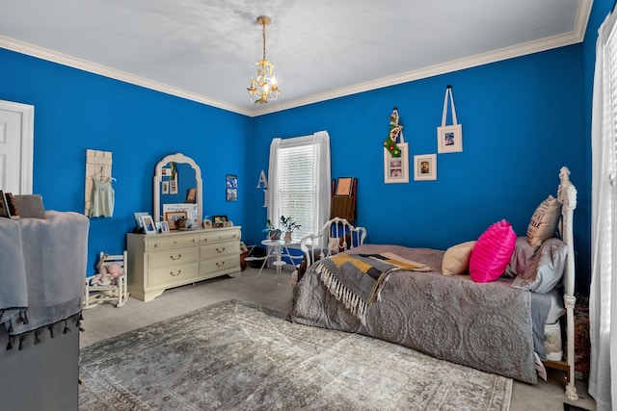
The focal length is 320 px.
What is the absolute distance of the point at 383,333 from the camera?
103 inches

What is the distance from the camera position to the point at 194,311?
3.35m

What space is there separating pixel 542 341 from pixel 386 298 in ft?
3.44

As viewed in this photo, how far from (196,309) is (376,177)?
2.70 meters

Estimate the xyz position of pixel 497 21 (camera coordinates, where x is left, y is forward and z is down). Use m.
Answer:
(-1.64, 2.76, -1.59)

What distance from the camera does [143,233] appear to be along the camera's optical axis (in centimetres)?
389

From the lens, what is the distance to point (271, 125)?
5.39 metres

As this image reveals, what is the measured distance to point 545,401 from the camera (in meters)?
1.90

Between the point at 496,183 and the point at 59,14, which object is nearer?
the point at 59,14

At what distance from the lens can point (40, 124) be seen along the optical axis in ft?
10.8

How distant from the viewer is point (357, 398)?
6.28 ft

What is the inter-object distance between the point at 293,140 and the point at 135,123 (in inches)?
85.6

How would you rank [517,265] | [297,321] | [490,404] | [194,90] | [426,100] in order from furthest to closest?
[194,90] → [426,100] → [297,321] → [517,265] → [490,404]

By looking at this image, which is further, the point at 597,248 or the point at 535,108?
the point at 535,108

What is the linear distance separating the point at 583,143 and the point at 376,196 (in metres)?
2.14

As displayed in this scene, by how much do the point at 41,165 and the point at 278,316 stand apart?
114 inches

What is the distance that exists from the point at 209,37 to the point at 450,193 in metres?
3.01

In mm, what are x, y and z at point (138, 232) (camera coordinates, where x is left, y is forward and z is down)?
(2105, 3951, 334)

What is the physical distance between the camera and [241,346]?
2.56m

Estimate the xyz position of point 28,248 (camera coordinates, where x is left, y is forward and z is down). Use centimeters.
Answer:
(82, 93, 13)

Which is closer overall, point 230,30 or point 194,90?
point 230,30

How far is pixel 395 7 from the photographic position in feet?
8.36

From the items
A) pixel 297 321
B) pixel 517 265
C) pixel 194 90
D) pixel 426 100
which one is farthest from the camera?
pixel 194 90
